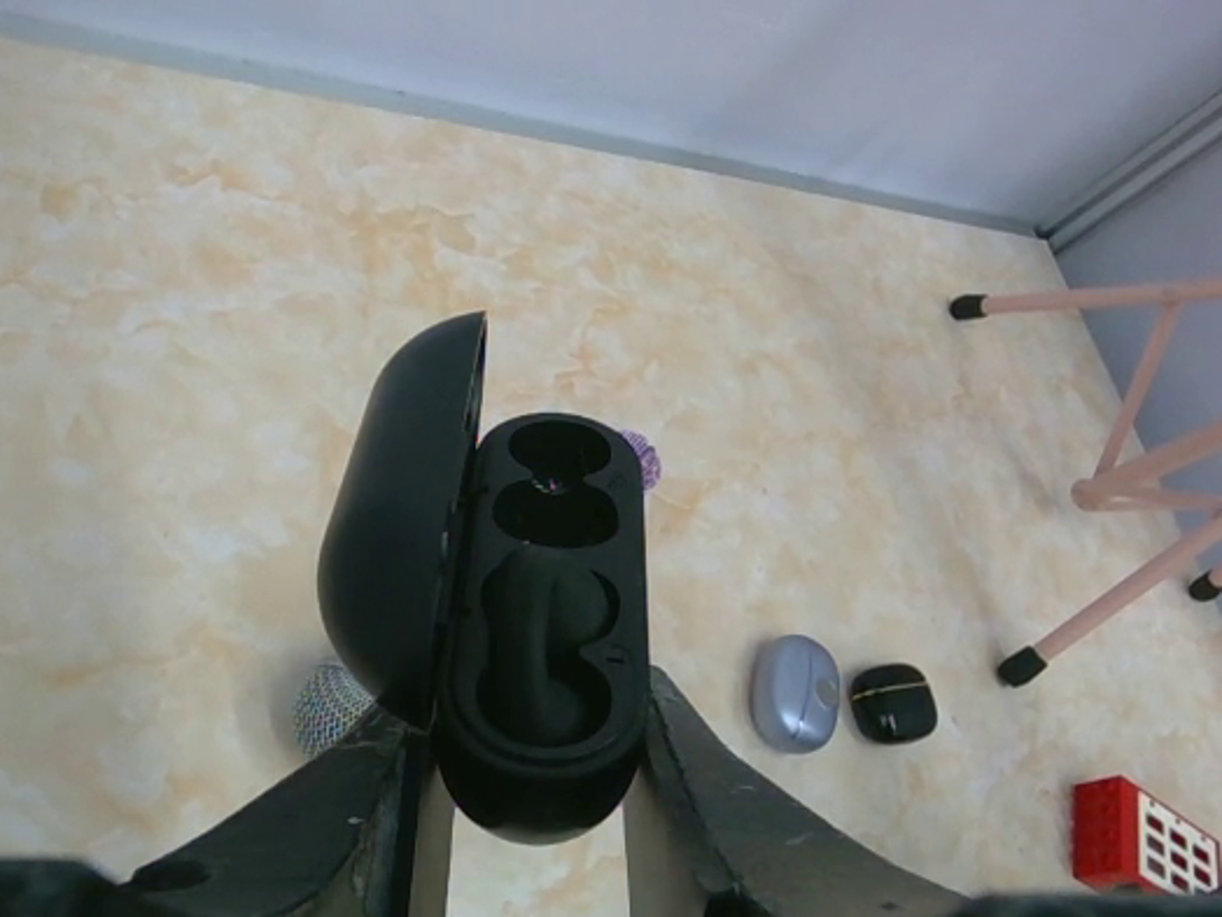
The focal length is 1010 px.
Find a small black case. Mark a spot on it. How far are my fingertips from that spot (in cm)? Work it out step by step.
Where the fingertips would meet: pixel (534, 691), depth ≈ 14.9 cm
Small black case: pixel (892, 701), depth ≈ 55.8 cm
Forward = object depth - fingertip depth = 55.8 - 14.9 = 40.9 cm
Right of the fingertips ≈ 19.8 cm
Down from the fingertips ≈ 5.9 cm
Distance = √(forward² + right² + down²) = √(40.9² + 19.8² + 5.9²) = 45.8 cm
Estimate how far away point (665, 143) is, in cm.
70.9
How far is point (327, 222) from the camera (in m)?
0.520
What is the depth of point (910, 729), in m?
0.558
